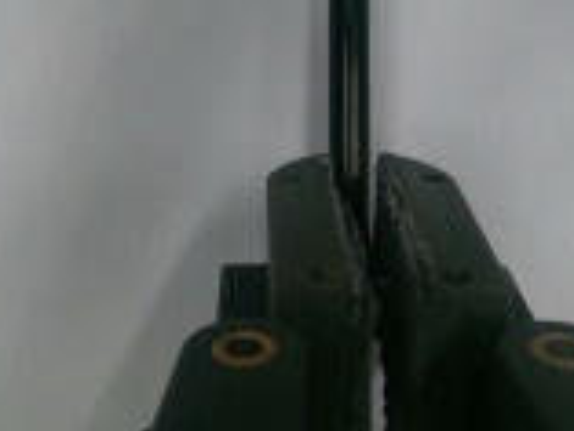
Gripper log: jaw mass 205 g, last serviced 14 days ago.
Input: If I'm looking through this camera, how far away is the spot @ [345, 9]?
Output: 4.2 in
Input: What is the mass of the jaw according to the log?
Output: The log gives the jaw mass as 205 g.
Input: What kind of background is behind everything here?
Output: A plain, pale grey surface
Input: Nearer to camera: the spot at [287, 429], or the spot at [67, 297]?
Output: The spot at [287, 429]
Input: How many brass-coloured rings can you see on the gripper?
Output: There are two brass-coloured rings, one of them partly cut off by the edge of the photo.
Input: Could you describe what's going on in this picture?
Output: Two dark gripper jaws with rough inner edges reach up from the bottom of the photo. A thin, shiny black object runs from between their tips up past the top edge. Behind them is a plain pale grey surface with soft shadows.
